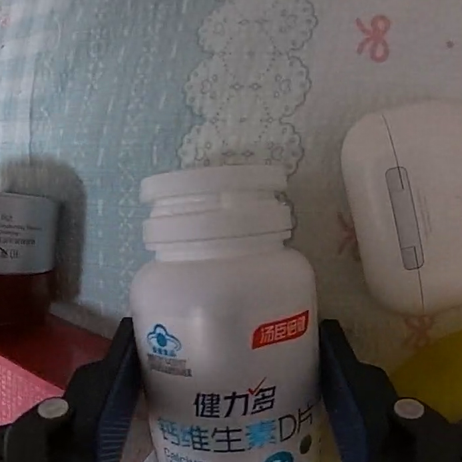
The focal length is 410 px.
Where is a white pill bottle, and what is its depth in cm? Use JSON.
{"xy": [224, 302], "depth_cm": 8.4}
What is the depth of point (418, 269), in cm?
9.7
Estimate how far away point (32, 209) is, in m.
0.120
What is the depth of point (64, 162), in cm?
13.6
